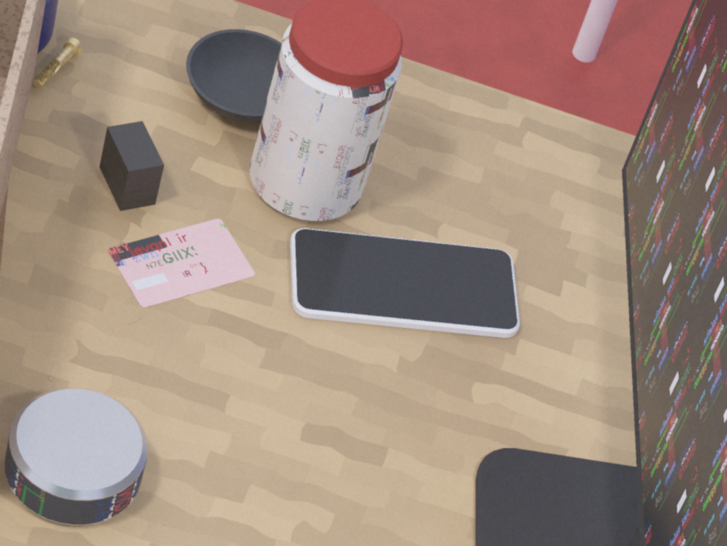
Question: Set the gripper width for the can: how wide is it? I need it in cm. No need to be exact. Write numbers in words.
Answer: Eight centimetres

Question: Please tell me the depth of the block as seen from the camera. I need it in cm. No need to be exact. Write numbers in words.
Answer: One hundred seventy-four centimetres

Question: Quick one: the bowl or the can, which is farther out from the camera?
Answer: The bowl

